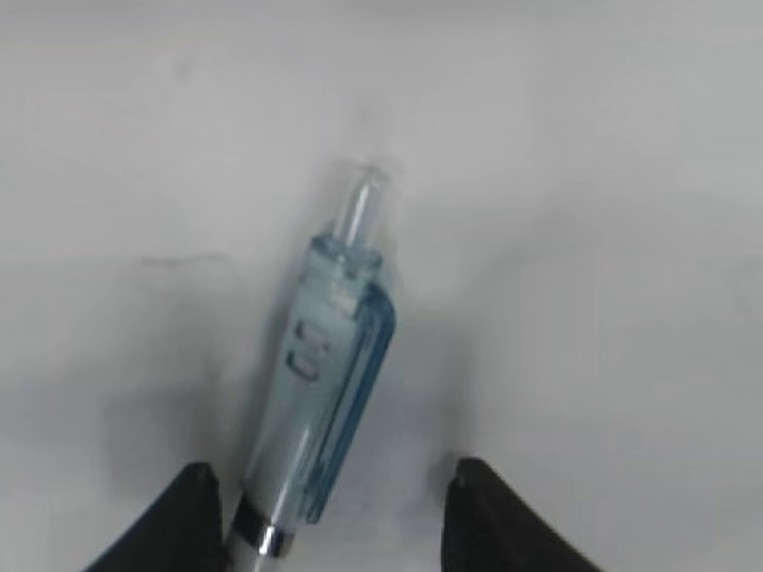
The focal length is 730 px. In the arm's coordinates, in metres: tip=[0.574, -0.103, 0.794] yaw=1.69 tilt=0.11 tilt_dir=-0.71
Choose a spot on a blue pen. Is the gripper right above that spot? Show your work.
Blue pen: pixel (319, 404)
Going straight down, the gripper lands at: (328, 482)
Offset right in the image ~ -0.001 m
Offset up in the image ~ 0.018 m
Image right, in the arm's axes = (cos(yaw), sin(yaw)) = (cos(1.69), sin(1.69)) = (-0.119, 0.993)
Image up, in the arm's axes = (-sin(yaw), cos(yaw)) = (-0.993, -0.119)
Move = offset right * image right + offset up * image up = -0.001 * (-0.119, 0.993) + 0.018 * (-0.993, -0.119) = (-0.018, -0.003) m
Goal = tip + move = (0.574, -0.103) + (-0.018, -0.003) = (0.556, -0.106) m
Length of the move = sqrt((-0.018)**2 + (-0.003)**2) = 0.018 m
Lined up (within 0.02 m)? 0.018 < 0.02, so yes
